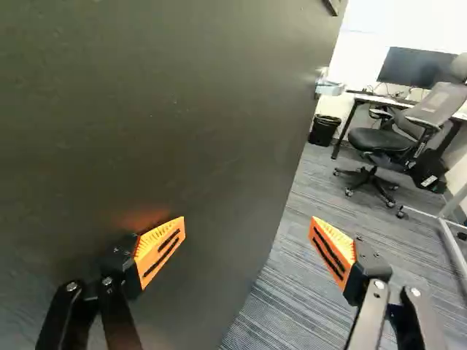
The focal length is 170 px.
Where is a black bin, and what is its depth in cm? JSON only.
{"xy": [324, 131], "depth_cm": 258.7}
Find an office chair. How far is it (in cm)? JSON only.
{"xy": [387, 138], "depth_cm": 150.8}
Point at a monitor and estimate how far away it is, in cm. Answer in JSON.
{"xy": [416, 67], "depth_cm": 176.4}
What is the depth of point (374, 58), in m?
2.047
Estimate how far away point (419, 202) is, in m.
1.704
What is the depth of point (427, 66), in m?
1.721
